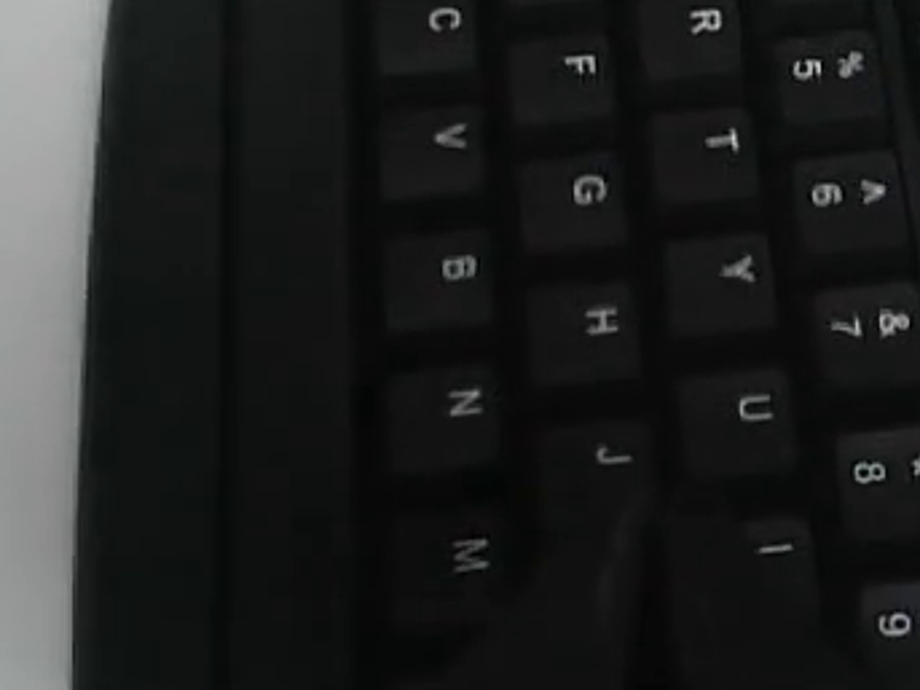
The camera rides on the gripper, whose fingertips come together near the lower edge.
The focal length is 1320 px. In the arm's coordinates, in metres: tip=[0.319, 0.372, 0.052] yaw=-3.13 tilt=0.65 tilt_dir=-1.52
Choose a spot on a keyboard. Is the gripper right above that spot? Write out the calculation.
Keyboard: pixel (583, 100)
Where the gripper would land: (646, 669)
Gap right in the picture ≈ -0.010 m
Gap up in the picture ≈ 0.076 m
Picture right, in the arm's axes = (cos(yaw), sin(yaw)) = (cos(-3.13), sin(-3.13)) = (-1.000, -0.012)
Picture up, in the arm's axes = (-sin(yaw), cos(yaw)) = (0.012, -1.000)
Move = gap right · picture right + gap up · picture up = -0.010 · (-1.000, -0.012) + 0.076 · (0.012, -1.000) = (0.011, -0.076) m
Target = tip + move = (0.319, 0.372) + (0.011, -0.076) = (0.330, 0.296) m
Distance to move = √(0.011² + (-0.076)²) = 0.077 m
Lined up (within 0.02 m)? 0.077 ≥ 0.02, so no
